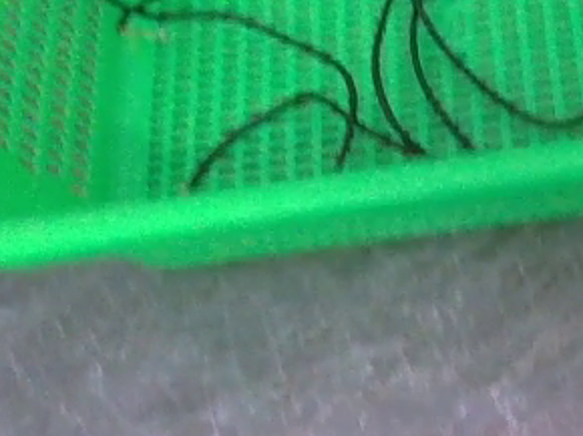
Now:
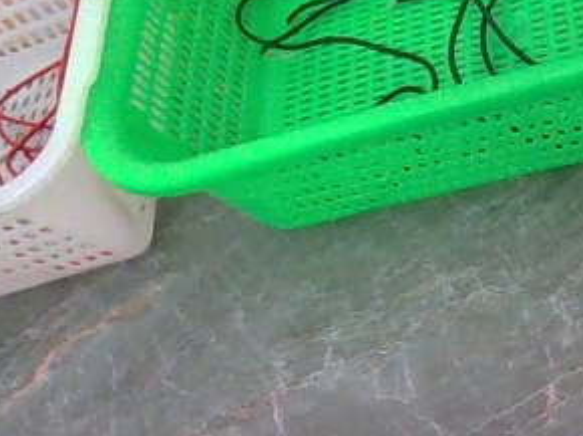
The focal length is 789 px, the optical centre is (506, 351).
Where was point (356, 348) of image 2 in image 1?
[251, 434]
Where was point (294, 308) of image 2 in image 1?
[169, 373]
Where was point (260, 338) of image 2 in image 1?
[125, 409]
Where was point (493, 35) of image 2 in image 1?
[424, 29]
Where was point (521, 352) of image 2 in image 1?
out of view
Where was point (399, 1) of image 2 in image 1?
out of view
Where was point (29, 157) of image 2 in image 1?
out of view
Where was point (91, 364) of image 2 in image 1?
out of view
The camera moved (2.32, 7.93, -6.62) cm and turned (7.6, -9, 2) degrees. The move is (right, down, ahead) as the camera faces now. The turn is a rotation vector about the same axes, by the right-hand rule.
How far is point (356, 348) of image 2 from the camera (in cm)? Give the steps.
Same point in image 1: (251, 434)
Lens distortion: small
Without the rotation = (251, 434) rotated by (-7.6, 9, -2) degrees = (383, 544)
Parallax in y = 544 - 348 = 196 px
Pixels from centre = 544 - 351 = 193 px
Depth = (focal length * move down - pixels from centre * move ahead) / parallax = (789 * 7.93 - 193 * (-6.62)) / 196 = (6256.77 - (-1277.66)) / 196 = 7534.43 / 196 = 38.4 cm
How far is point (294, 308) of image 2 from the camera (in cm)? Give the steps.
Same point in image 1: (169, 373)
Lens distortion: small
Without the rotation = (169, 373) rotated by (-7.6, 9, -2) degrees = (307, 484)
Parallax in y = 484 - 308 = 176 px
Pixels from centre = 484 - 351 = 133 px
Depth = (focal length * move down - pixels from centre * move ahead) / parallax = (789 * 7.93 - 133 * (-6.62)) / 176 = (6256.77 - (-880.46)) / 176 = 7137.23 / 176 = 40.6 cm
